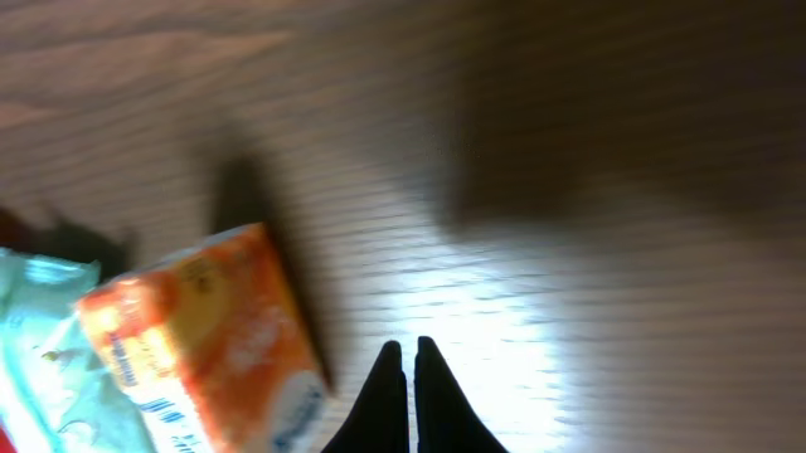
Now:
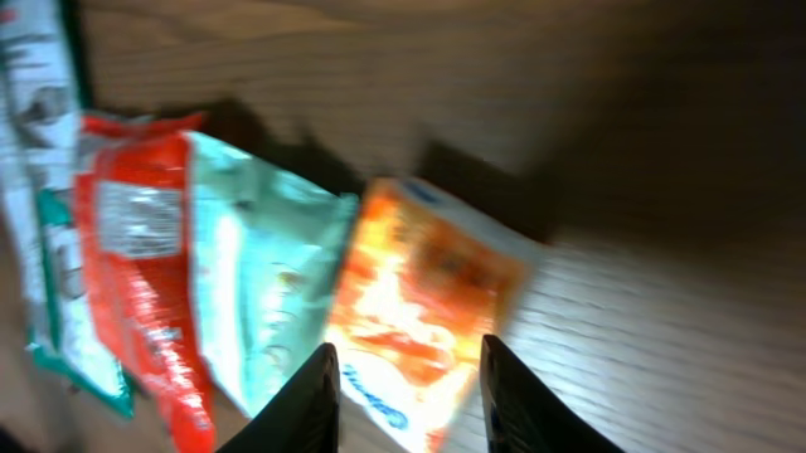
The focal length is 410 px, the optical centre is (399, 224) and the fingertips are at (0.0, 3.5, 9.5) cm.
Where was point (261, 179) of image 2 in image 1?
[12, 271]
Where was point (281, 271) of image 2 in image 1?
[43, 352]
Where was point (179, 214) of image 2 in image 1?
out of view
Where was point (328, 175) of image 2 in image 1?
[89, 247]
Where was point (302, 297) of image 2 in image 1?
[82, 368]
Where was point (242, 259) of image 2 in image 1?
[8, 354]
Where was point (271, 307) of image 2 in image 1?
[54, 387]
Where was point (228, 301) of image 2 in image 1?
[12, 397]
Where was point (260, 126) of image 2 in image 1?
[14, 217]
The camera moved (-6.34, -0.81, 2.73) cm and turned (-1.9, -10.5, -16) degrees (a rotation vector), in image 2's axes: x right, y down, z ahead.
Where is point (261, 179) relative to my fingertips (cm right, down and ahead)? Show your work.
Match in image 1: (12, 271)
Lens distortion: small
Corrected for the turn = (12, 271) rotated by (1.9, 10.5, 16) degrees = (137, 168)
Shift in x = 137 - 261 = -124 px
Pixels from centre = 137 - 399 = -262 px
Depth = (focal length * move right - pixels from centre * move ahead) / shift = (410 * (-6.34) - (-262) * 2.73) / (-124) = (-2599.4 - (-715.26)) / (-124) = -1884.14 / (-124) = 15.2 cm
Right of the camera = (x - centre x) * depth / focal length = (261 - 399) * 15.2 / 410 = -5.1 cm
Down from the camera = (y - centre y) * depth / focal length = (179 - 224) * 15.2 / 410 = -1.7 cm
Offset = (right, down, depth) - fingertips = (-5.1, -1.7, 15.2) - (0.0, 3.5, 9.5) = (-5.1, -5.2, 5.7) cm
Between the fingers? no
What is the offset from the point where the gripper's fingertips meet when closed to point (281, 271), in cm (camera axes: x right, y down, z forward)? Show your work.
Match in image 1: (43, 352)
Lens distortion: small
Corrected for the turn = (43, 352) rotated by (1.9, 10.5, 16) degrees = (143, 243)
Shift in x = 143 - 281 = -138 px
Pixels from centre = 143 - 399 = -256 px
Depth = (focal length * move right - pixels from centre * move ahead) / shift = (410 * (-6.34) - (-256) * 2.73) / (-138) = (-2599.4 - (-698.88)) / (-138) = -1900.52 / (-138) = 13.8 cm
Right of the camera = (x - centre x) * depth / focal length = (281 - 399) * 13.8 / 410 = -4.0 cm
Down from the camera = (y - centre y) * depth / focal length = (271 - 224) * 13.8 / 410 = 1.6 cm
Offset = (right, down, depth) - fingertips = (-4.0, 1.6, 13.8) - (0.0, 3.5, 9.5) = (-4.0, -1.9, 4.3) cm
Between the fingers? no
